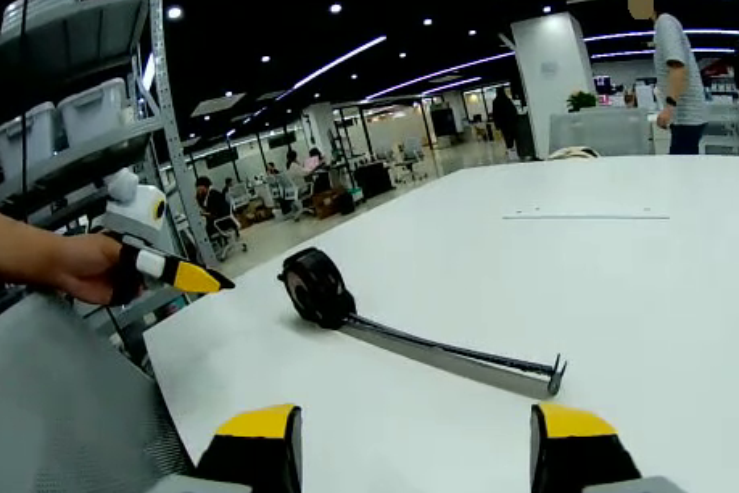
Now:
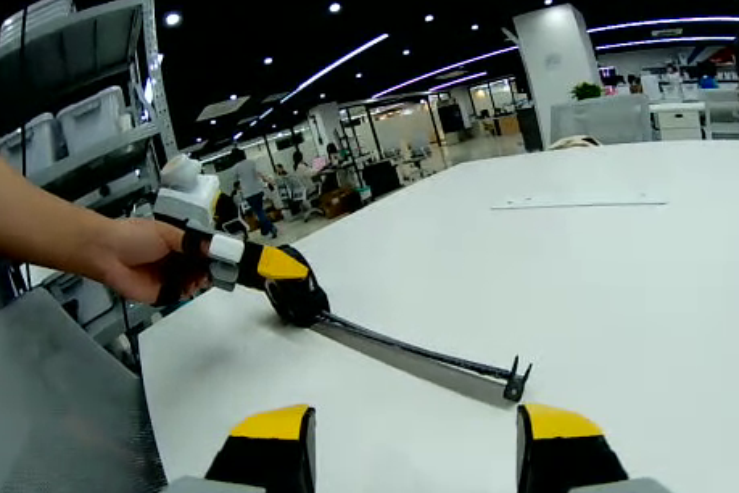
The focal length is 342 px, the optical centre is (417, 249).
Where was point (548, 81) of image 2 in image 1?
[543, 88]
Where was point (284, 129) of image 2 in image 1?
[277, 128]
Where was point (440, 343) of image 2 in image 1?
[477, 345]
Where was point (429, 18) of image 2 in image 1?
[427, 22]
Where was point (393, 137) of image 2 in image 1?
[386, 139]
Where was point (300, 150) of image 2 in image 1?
[293, 149]
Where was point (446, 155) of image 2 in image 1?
[437, 159]
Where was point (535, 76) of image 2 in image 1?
[530, 83]
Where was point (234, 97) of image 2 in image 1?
[229, 94]
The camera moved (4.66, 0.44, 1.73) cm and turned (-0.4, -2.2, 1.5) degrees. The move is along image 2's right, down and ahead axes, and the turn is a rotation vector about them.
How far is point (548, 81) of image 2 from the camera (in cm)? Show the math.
Match in image 1: (543, 88)
Lens distortion: too large to triangulate
Estimated depth ≈ 441.9 cm
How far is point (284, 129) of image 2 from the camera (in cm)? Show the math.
Match in image 1: (277, 128)
Lens distortion: too large to triangulate
Estimated depth ≈ 537.2 cm
